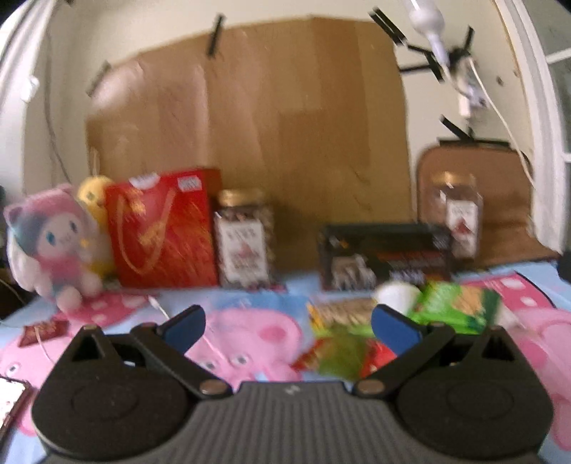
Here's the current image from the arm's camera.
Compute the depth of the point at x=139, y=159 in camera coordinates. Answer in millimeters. Depth: 500 mm.
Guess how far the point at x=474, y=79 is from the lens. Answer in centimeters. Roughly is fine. About 39 cm from the camera.
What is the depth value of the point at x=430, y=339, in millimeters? Maybe 78 mm.
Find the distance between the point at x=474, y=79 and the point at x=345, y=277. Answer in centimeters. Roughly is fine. That's roughly 52 cm.
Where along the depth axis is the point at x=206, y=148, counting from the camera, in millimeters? 496 mm from the camera.
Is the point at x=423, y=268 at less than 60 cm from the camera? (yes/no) yes
